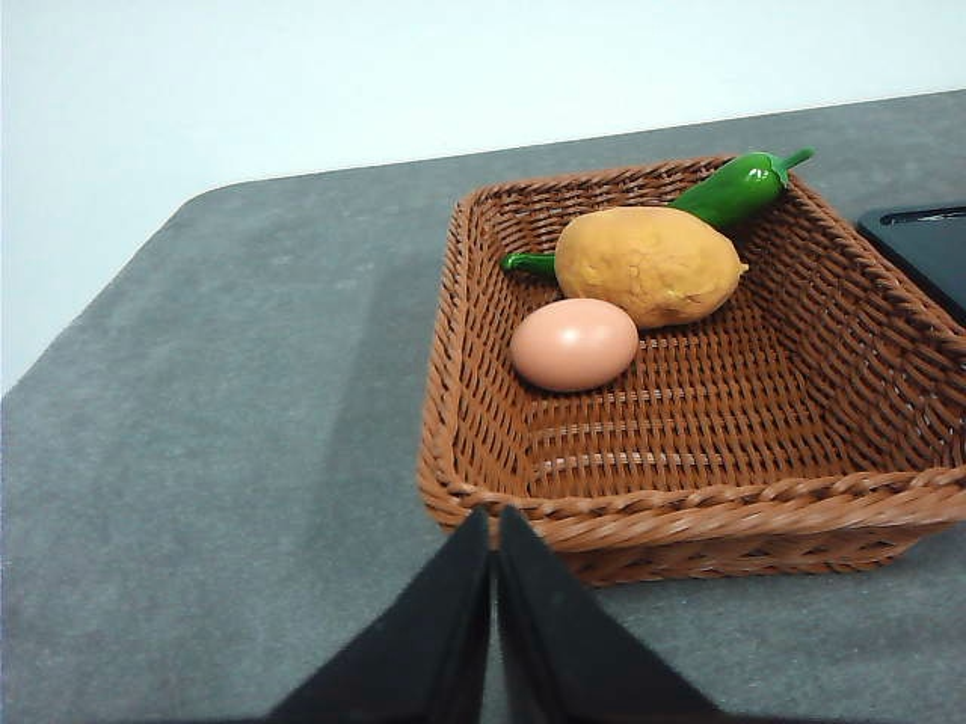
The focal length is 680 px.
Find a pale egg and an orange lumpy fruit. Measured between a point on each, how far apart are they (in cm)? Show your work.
Pale egg: at (574, 344), depth ≈ 30.7 cm
Orange lumpy fruit: at (649, 264), depth ≈ 33.0 cm
Gap across the image ≈ 5.5 cm
Depth gap = 33.0 - 30.7 = 2.3 cm
Straight-line distance = sqrt(gap across the image^2 + depth gap^2) = sqrt(5.5^2 + 2.3^2) = 6.0 cm
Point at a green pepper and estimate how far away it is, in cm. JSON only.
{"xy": [732, 187], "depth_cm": 37.4}
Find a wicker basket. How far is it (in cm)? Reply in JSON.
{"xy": [679, 506], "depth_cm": 19.5}
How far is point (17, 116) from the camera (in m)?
0.656
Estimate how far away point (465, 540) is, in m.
0.107
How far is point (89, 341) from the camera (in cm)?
45.5
